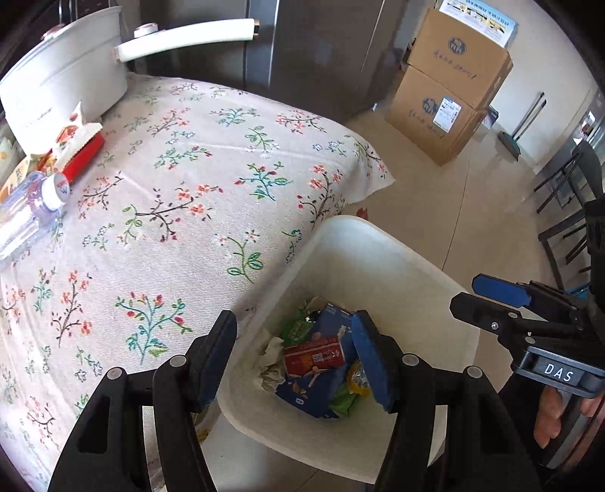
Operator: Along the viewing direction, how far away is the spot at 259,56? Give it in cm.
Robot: Depth: 28.2 cm.
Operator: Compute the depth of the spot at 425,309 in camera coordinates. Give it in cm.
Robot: Somewhere near 22.7 cm.
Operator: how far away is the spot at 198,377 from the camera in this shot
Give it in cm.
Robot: Its depth is about 6.7 cm.
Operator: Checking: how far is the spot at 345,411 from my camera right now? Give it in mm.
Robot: About 339 mm.
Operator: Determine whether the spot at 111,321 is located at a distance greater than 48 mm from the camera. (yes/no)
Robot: Yes
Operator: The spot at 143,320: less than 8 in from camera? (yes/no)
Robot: Yes
